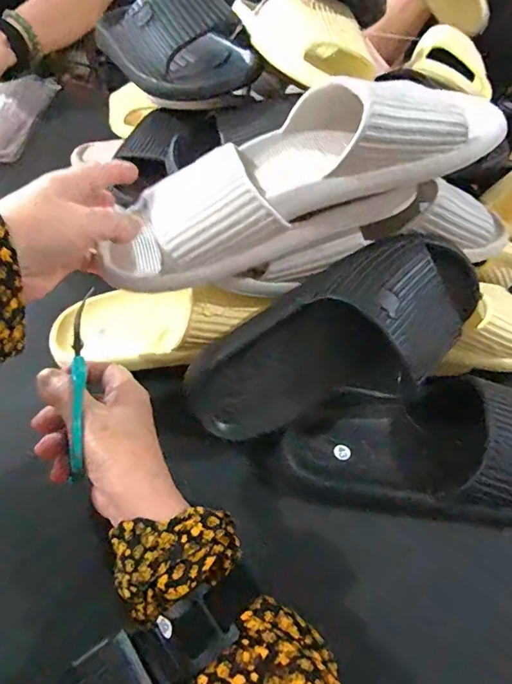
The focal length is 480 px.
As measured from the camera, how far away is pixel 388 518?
0.386 meters

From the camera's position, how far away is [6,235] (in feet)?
0.878

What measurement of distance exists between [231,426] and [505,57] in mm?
1246

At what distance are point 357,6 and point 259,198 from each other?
27.9 centimetres

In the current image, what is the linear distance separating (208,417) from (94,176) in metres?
0.194

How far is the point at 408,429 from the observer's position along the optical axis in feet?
1.314

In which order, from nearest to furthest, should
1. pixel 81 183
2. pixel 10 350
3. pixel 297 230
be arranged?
pixel 10 350 → pixel 81 183 → pixel 297 230

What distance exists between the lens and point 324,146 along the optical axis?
0.397 meters

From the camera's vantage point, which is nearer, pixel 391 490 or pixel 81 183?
pixel 81 183

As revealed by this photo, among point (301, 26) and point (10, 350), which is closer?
point (10, 350)

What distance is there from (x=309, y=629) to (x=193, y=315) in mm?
244

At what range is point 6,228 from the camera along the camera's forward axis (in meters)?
0.267

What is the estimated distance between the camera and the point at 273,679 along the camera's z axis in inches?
9.98

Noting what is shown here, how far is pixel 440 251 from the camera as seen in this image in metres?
0.386

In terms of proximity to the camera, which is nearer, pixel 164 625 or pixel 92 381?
pixel 164 625

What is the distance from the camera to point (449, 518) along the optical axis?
0.376 m

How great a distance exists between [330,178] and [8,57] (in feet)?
2.201

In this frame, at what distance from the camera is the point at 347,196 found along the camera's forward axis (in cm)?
35.8

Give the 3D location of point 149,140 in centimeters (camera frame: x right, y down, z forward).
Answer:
(-11.6, -22.0, 52.6)

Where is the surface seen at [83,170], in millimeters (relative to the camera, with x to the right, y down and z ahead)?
(-119, -118, 332)

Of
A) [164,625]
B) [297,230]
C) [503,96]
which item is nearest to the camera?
[164,625]

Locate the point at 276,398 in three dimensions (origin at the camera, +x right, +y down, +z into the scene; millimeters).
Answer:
(16, 46, 392)

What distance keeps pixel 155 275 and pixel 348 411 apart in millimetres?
196
